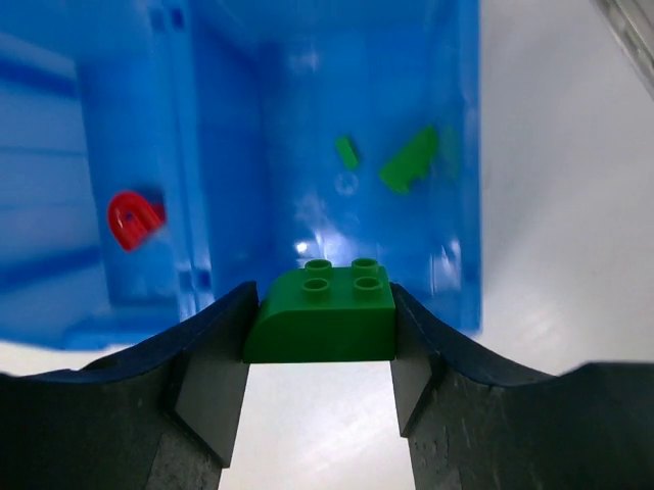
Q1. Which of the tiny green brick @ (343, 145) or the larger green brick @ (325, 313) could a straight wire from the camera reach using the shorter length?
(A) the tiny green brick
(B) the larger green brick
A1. (B)

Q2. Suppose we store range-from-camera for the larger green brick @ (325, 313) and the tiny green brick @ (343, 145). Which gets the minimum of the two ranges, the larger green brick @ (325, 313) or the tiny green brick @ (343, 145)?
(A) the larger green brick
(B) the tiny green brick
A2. (A)

